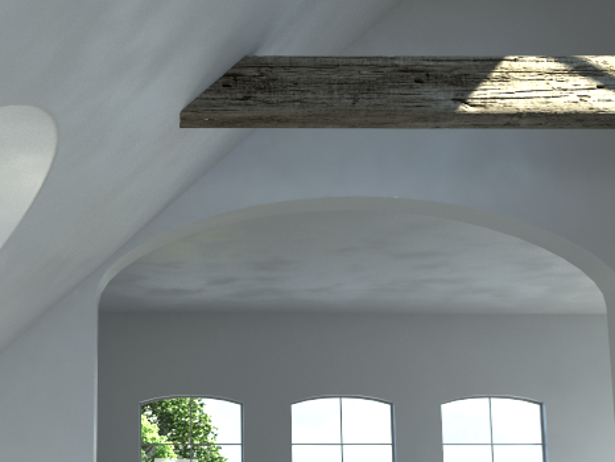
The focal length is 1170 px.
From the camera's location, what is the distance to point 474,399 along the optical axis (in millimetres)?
11042

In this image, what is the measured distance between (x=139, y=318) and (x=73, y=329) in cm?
525

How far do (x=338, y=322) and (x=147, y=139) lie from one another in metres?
6.66

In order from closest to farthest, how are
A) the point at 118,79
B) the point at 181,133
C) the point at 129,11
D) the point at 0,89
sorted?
the point at 0,89 → the point at 129,11 → the point at 118,79 → the point at 181,133

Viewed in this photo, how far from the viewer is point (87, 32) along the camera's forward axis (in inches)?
125

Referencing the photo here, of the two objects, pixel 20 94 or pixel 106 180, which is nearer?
pixel 20 94

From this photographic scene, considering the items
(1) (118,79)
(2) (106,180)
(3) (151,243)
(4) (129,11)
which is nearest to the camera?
(4) (129,11)

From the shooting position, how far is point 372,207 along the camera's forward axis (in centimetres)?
606

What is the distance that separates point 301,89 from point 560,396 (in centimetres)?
715

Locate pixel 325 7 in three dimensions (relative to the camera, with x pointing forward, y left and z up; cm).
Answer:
(500, -7, 93)

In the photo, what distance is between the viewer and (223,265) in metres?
8.86

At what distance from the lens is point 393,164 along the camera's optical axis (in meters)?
5.91

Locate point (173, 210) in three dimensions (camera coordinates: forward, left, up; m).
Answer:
(5.72, 0.66, 0.10)

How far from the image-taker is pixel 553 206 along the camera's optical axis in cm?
596

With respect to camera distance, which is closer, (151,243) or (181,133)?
(181,133)

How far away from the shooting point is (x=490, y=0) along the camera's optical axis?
6187mm

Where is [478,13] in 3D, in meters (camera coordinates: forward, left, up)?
(6.16, -0.86, 1.10)

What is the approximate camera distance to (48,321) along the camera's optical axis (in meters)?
5.51

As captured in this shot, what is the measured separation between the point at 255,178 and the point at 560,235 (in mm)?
1519

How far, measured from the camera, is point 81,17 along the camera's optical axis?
306 cm

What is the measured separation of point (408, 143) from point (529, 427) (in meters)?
5.78

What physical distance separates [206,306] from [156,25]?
708 cm

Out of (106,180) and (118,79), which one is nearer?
(118,79)
